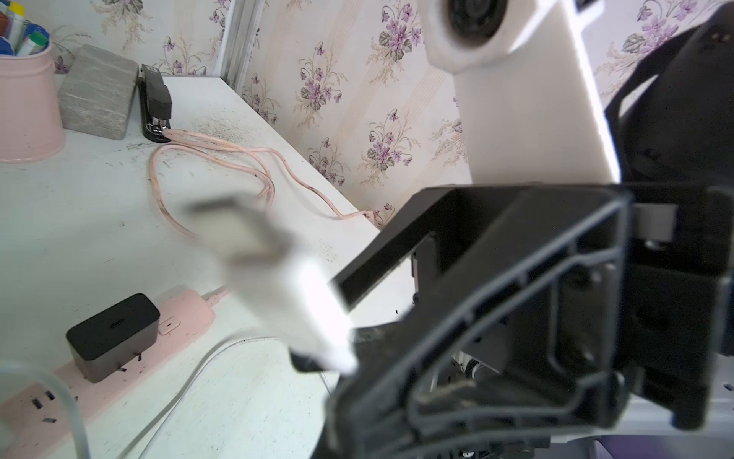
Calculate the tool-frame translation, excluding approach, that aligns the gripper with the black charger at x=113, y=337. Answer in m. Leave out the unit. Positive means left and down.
+0.182, +0.064
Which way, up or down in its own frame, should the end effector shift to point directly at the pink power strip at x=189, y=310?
down
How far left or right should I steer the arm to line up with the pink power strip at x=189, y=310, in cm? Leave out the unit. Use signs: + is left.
+18.0
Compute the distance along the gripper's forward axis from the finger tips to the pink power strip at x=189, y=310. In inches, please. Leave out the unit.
5.5
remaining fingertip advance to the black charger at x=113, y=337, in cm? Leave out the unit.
7.1
